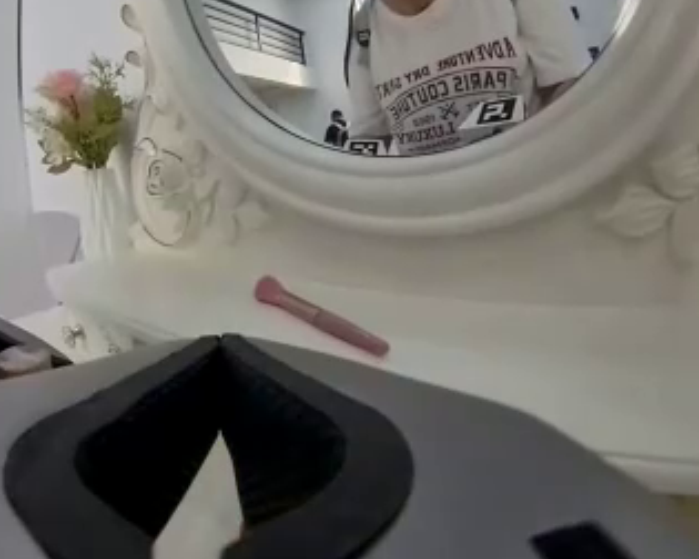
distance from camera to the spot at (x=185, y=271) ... 0.326 metres
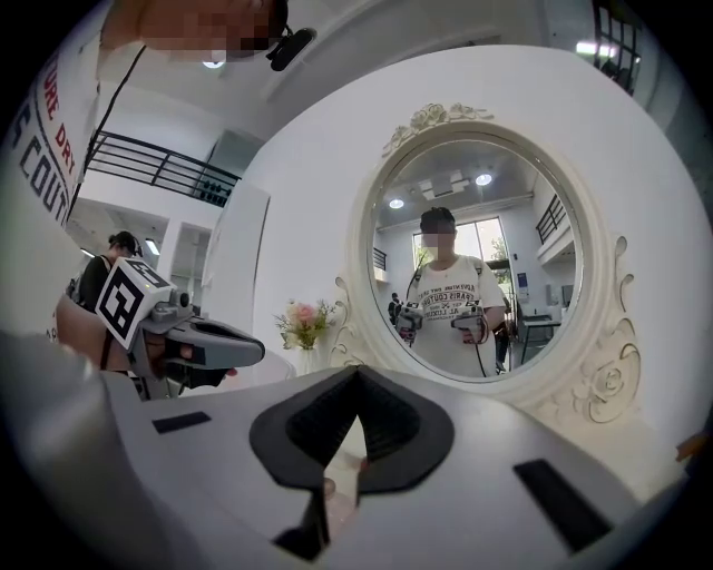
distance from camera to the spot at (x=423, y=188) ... 0.379 metres
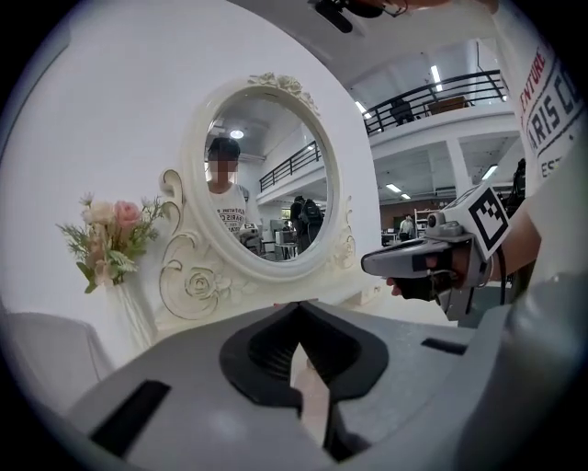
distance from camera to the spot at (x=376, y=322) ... 0.062 metres
